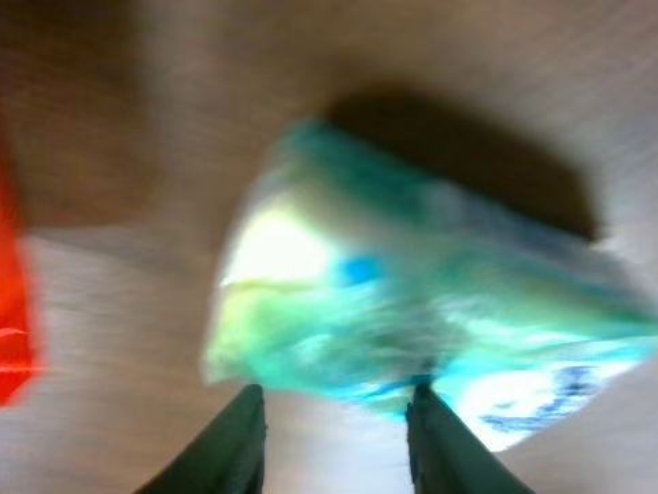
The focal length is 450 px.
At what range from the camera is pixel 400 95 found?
79 millimetres

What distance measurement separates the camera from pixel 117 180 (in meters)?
0.095

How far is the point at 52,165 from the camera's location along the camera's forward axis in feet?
0.308

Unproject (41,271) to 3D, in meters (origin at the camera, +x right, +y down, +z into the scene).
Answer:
(-0.074, 0.006, 0.115)

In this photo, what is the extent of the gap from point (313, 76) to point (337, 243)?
3.0cm

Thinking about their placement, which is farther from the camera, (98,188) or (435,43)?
(98,188)

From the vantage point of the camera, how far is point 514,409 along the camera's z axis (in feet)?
0.303

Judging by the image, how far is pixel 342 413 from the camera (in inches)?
5.77

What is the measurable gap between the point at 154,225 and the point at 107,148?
0.065 feet

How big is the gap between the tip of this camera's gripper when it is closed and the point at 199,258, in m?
0.047

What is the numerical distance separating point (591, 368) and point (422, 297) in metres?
0.038

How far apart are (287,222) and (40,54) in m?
0.054

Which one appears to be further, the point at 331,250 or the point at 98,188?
the point at 98,188

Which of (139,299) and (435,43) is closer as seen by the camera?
(435,43)

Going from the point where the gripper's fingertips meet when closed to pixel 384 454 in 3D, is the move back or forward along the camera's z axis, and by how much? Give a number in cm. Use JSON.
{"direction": "forward", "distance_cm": 6.8}

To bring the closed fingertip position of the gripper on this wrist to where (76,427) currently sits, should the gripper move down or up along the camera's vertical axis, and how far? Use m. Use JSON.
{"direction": "down", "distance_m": 0.033}

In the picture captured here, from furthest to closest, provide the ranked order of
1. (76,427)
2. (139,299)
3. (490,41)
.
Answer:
(76,427) → (139,299) → (490,41)

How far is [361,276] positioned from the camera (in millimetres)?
73

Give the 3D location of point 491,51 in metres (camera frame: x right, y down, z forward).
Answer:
(0.027, -0.032, 0.073)

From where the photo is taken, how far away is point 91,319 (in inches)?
4.94

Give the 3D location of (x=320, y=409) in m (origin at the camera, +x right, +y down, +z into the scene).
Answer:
(-0.003, 0.053, 0.146)

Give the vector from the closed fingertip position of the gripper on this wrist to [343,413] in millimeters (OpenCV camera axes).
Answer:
(4, 20, 52)

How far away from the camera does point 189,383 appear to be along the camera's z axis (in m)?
0.143

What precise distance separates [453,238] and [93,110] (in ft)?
0.233

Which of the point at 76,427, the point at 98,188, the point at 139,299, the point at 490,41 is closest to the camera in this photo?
the point at 490,41

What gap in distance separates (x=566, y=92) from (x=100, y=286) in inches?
4.52

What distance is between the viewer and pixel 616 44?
0.232ft
